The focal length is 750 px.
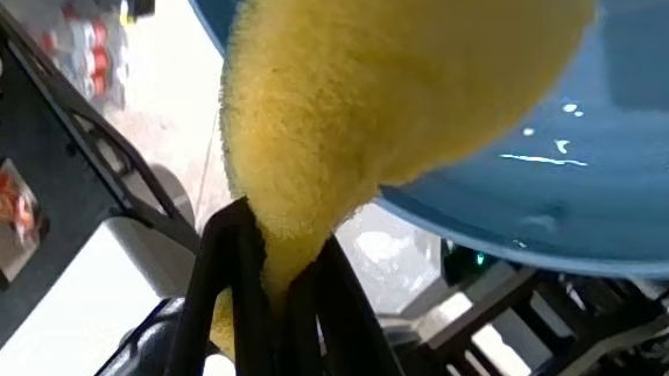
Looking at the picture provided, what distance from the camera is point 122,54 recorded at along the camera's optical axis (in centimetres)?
168.8

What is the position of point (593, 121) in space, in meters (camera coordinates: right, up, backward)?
(0.055, 0.014, -0.178)

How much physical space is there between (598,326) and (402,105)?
2.737 feet

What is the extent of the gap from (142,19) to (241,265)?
1.64 metres

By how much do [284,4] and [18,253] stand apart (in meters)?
0.34

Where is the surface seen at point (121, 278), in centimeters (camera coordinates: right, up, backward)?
(-10.4, -4.4, -35.5)

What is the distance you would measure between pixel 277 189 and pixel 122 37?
168.2 centimetres

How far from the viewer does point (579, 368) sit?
2.768 ft

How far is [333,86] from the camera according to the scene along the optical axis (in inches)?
4.04

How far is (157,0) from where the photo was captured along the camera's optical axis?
1.59m

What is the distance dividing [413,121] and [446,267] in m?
0.93

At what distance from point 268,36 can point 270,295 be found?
35mm

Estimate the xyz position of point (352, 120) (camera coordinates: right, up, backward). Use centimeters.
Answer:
(0.2, 0.9, -10.4)

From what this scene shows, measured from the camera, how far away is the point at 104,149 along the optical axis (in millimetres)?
384

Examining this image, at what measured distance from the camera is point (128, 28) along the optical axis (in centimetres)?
166.7

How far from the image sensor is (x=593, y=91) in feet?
0.58

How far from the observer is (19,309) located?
15.33 inches

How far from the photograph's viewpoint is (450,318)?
90.0cm
